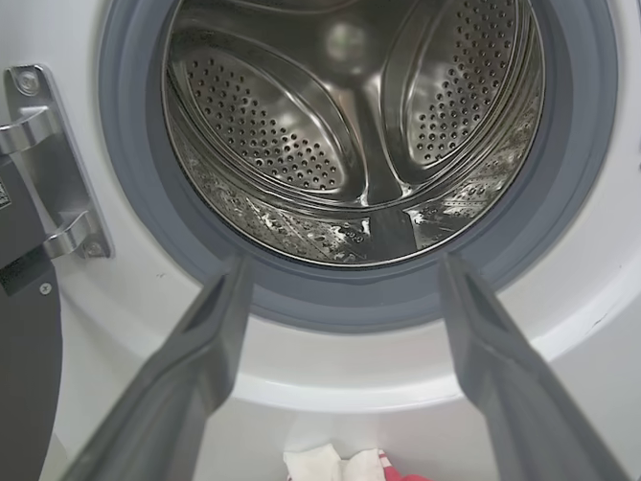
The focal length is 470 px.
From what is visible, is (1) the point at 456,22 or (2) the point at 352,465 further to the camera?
(1) the point at 456,22

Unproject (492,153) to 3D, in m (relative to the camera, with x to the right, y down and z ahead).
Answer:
(0.260, -0.131, 0.694)

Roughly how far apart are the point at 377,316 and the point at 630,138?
0.24 meters

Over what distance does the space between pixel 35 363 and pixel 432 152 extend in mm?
602

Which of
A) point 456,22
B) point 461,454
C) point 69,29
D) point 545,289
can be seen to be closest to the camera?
point 69,29

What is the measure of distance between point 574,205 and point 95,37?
34.4 cm

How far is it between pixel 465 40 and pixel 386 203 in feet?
0.90

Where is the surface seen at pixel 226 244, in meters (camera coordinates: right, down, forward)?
(-0.083, 0.004, 0.424)

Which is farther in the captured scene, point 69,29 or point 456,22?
point 456,22

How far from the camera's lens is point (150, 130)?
335mm

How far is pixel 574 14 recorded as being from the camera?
0.27m

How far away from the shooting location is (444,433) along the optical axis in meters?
0.46

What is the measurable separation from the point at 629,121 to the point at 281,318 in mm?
304

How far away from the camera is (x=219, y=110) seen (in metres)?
0.73

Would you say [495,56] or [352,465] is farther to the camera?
[495,56]

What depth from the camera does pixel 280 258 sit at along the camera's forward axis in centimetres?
47.1

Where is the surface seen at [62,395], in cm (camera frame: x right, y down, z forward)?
(-23.6, 14.2, 44.3)

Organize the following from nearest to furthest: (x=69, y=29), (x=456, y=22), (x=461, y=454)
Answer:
(x=69, y=29) → (x=461, y=454) → (x=456, y=22)

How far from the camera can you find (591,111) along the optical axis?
0.30 metres

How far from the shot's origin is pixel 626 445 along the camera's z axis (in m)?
0.46

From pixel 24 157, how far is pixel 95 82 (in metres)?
0.08

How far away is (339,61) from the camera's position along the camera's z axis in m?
0.67

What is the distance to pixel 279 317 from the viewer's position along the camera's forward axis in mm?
406
